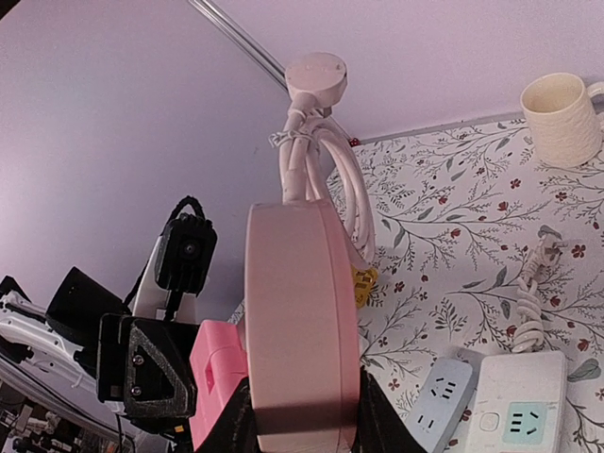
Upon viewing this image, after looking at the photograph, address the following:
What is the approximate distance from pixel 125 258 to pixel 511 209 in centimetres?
73.2

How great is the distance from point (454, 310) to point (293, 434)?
311 mm

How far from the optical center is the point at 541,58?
1.104ft

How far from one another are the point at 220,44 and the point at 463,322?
78.3 centimetres

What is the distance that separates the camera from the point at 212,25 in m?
0.687

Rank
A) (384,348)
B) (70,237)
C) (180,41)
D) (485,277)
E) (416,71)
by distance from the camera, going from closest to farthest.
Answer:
1. (485,277)
2. (384,348)
3. (416,71)
4. (70,237)
5. (180,41)

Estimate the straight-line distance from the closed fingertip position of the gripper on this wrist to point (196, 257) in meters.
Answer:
0.150

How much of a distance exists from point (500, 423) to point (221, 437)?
24.5cm

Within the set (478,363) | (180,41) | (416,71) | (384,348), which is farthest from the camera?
(180,41)

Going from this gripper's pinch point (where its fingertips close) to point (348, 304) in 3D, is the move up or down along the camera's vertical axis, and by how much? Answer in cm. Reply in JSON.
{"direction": "up", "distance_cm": 3.2}

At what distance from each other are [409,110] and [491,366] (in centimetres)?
54.4

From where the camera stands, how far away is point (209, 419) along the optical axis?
0.120m

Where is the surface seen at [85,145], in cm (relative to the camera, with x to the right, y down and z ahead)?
(-47.8, -17.3, 57.9)

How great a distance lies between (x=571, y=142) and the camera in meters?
0.274

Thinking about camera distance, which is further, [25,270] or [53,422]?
[53,422]

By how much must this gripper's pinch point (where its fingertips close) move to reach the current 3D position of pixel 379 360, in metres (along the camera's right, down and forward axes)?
(0.091, 0.111, 0.267)

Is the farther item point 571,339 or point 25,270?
point 25,270

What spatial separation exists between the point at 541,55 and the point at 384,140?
0.438 m

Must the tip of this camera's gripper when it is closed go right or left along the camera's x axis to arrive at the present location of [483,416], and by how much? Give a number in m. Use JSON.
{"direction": "right", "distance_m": 0.147}

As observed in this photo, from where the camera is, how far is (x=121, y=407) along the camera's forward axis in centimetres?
41.5

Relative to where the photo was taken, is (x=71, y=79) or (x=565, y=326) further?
(x=71, y=79)

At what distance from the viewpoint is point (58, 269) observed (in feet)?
1.872

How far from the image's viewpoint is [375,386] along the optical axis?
82 mm

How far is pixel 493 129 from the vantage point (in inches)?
17.93

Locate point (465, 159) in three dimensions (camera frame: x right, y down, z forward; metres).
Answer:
(0.259, -0.104, 0.465)

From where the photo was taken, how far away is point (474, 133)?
1.600 ft

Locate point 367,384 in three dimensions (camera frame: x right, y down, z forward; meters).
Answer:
(0.018, 0.045, 0.082)
